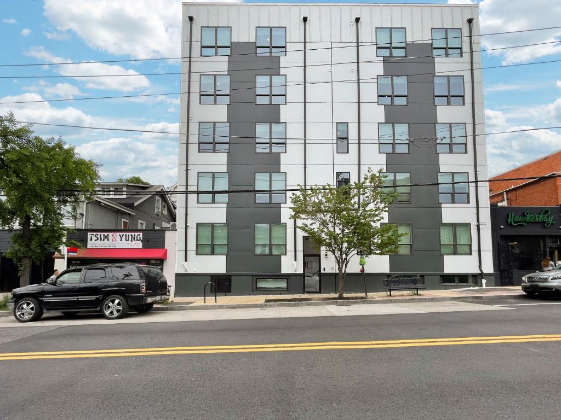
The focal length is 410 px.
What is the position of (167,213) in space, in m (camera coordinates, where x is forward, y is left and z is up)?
(35.25, 9.66, -0.26)

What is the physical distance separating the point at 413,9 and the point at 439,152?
27.7ft

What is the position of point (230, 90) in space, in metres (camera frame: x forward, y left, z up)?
(23.16, 2.81, 6.71)

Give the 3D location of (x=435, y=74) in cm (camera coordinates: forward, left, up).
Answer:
(2330, -877, 768)

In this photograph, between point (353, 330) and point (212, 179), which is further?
point (212, 179)

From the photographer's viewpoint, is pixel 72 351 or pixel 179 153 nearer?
pixel 72 351

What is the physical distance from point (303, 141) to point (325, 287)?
8002 millimetres

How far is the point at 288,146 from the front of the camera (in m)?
22.7

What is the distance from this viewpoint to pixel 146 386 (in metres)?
5.57

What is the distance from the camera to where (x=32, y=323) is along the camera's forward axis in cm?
1279

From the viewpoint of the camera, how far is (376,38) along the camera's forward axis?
76.8 feet

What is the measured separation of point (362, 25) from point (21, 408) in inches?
938

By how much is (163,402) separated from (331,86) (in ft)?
67.8

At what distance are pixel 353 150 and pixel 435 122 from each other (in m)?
4.96

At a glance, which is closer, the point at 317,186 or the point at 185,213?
the point at 317,186

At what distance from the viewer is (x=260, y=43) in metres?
23.4

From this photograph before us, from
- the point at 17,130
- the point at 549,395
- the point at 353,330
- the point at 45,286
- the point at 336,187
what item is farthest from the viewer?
the point at 336,187

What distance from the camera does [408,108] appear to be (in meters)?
23.1

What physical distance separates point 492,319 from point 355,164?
13057mm

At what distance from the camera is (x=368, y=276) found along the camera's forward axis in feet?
72.2

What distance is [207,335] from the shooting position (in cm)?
942

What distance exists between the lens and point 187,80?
2303 centimetres

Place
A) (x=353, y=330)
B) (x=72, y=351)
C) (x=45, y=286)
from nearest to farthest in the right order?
1. (x=72, y=351)
2. (x=353, y=330)
3. (x=45, y=286)
